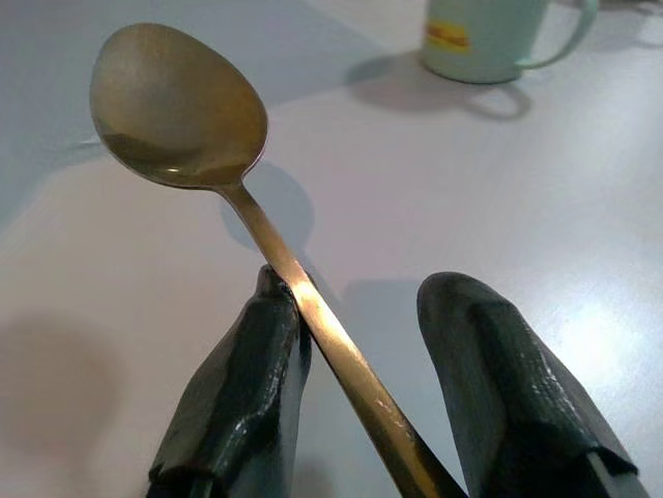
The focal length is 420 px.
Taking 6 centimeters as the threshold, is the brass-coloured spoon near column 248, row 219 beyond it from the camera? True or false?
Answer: true
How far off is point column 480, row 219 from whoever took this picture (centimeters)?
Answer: around 18.6 centimeters
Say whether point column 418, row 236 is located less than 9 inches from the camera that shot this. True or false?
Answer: true
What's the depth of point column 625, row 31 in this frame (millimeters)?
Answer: around 322 millimeters
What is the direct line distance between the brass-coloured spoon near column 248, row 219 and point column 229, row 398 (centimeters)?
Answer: around 6.5 centimeters
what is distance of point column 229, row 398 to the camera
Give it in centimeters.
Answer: around 6.2 centimeters
